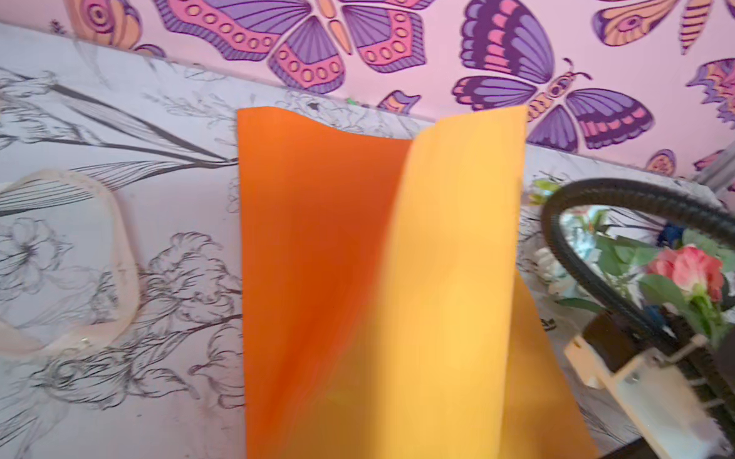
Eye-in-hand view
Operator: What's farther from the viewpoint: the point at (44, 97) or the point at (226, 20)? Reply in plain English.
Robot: Of the two, the point at (44, 97) and the point at (226, 20), the farther is the point at (226, 20).
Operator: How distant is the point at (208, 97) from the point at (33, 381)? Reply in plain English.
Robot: The distance separating the point at (33, 381) and the point at (208, 97) is roughly 29.7cm.
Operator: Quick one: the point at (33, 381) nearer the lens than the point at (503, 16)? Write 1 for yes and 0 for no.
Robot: 1
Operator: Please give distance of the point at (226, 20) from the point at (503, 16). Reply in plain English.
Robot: The distance of the point at (226, 20) from the point at (503, 16) is about 32.3cm.
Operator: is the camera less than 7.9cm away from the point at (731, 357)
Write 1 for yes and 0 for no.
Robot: 0
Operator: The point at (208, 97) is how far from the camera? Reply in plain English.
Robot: The distance between the lens and the point at (208, 97) is 45.4cm.
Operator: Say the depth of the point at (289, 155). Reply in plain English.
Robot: Along the camera's viewing axis, the point at (289, 155) is 42.9cm out.
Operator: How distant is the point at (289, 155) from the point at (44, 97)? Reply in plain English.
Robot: The actual distance between the point at (44, 97) and the point at (289, 155) is close to 21.7cm.
